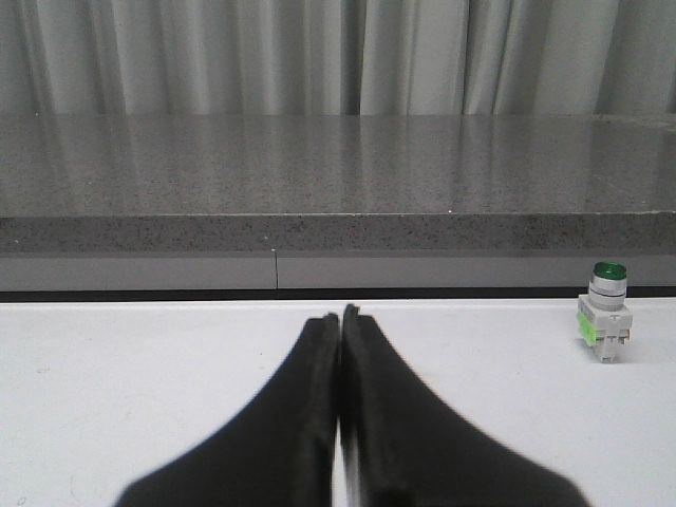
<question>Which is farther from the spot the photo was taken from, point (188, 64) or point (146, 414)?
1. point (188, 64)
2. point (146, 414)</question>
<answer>1. point (188, 64)</answer>
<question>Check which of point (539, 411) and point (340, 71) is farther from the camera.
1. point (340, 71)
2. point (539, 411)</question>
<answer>1. point (340, 71)</answer>
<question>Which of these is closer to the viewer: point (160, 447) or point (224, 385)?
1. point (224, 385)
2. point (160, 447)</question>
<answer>2. point (160, 447)</answer>
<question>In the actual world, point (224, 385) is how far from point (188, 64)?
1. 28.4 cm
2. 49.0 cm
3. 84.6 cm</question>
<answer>3. 84.6 cm</answer>
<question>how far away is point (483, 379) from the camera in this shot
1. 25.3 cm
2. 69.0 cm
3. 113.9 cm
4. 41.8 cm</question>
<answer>4. 41.8 cm</answer>
